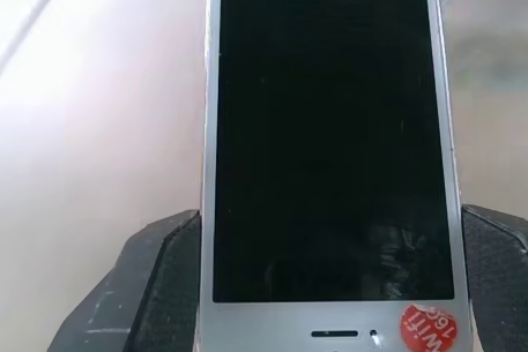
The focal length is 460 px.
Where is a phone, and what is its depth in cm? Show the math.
Position in the image: (325, 154)
Edge pixels: (205, 155), (453, 155)
Span in the image = 453 - 205 = 248 px
True span ≈ 5.8 cm
Distance = focal length · true span / span in the image = 460 · 5.8 / 248 = 10.8 cm
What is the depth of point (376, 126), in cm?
10.8
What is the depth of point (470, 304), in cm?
10.0
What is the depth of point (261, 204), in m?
0.106
